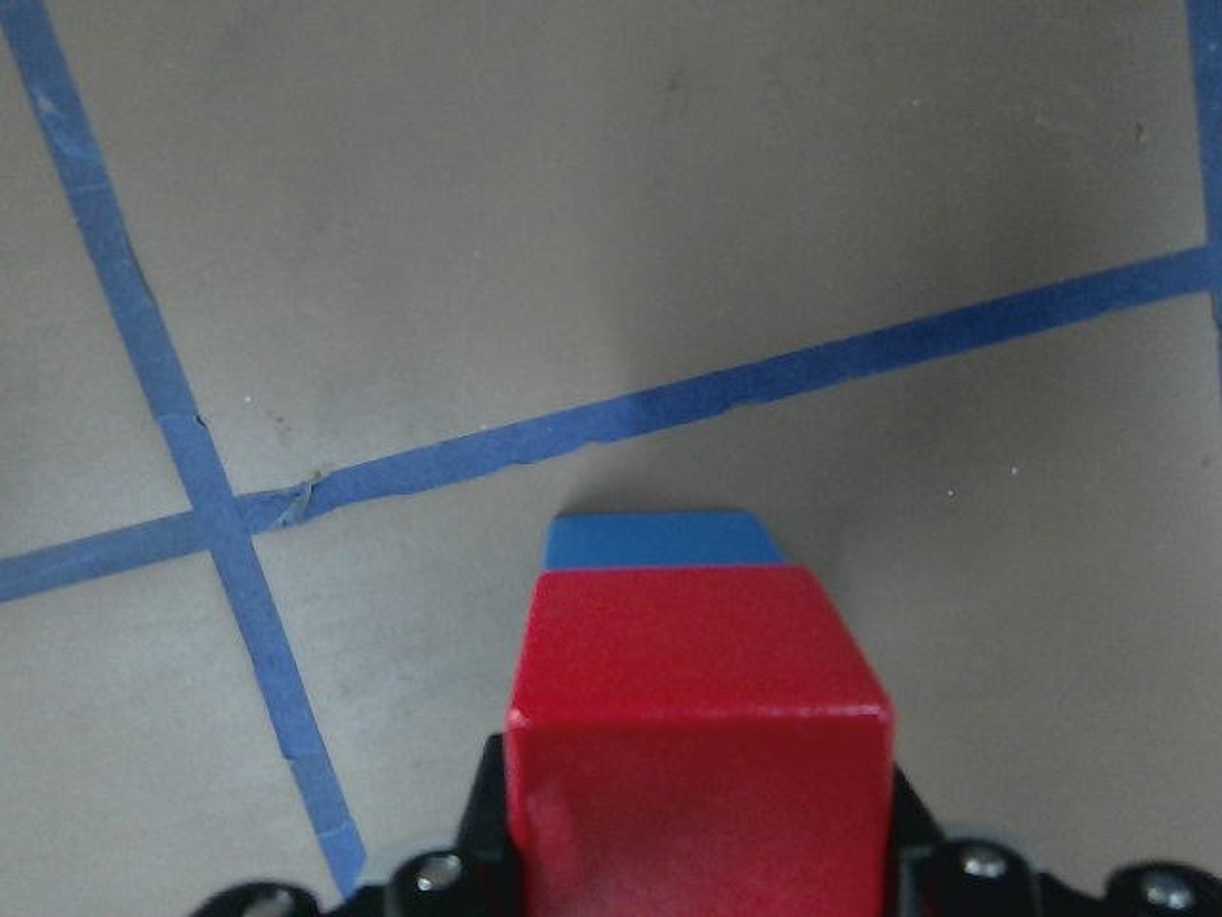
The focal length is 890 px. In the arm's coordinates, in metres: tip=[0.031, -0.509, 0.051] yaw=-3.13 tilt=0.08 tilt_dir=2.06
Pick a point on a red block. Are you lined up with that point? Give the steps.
Red block: at (697, 744)
Spot straight below the gripper: (654, 649)
Error right in the image: about -0.002 m
Error up in the image: about 0.028 m (measured parallel to the ground, though from here the point appears below the landing spot)
Image right, in the arm's axes = (cos(yaw), sin(yaw)) = (cos(-3.13), sin(-3.13)) = (-1.000, -0.012)
Image up, in the arm's axes = (-sin(yaw), cos(yaw)) = (0.012, -1.000)
Move = error right * image right + error up * image up = -0.002 * (-1.000, -0.012) + 0.028 * (0.012, -1.000) = (0.002, -0.028) m
New position = tip + move = (0.031, -0.509) + (0.002, -0.028) = (0.033, -0.537) m
Distance to move = sqrt(0.002^2 + (-0.028)^2) = 0.028 m
Lined up (within 0.02 m)? 0.028 >= 0.02, so no
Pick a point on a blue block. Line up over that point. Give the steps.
Blue block: at (659, 539)
Spot straight below the gripper: (654, 649)
Error right in the image: about 0.000 m
Error up in the image: about 0.033 m
Image right, in the arm's axes = (cos(yaw), sin(yaw)) = (cos(-3.13), sin(-3.13)) = (-1.000, -0.012)
Image up, in the arm's axes = (-sin(yaw), cos(yaw)) = (0.012, -1.000)
Move = error right * image right + error up * image up = 0.000 * (-1.000, -0.012) + 0.033 * (0.012, -1.000) = (0.000, -0.033) m
New position = tip + move = (0.031, -0.509) + (0.000, -0.033) = (0.031, -0.542) m
Distance to move = sqrt(0.000^2 + (-0.033)^2) = 0.033 m
Lined up already (within 0.02 m)? 0.033 >= 0.02, so no
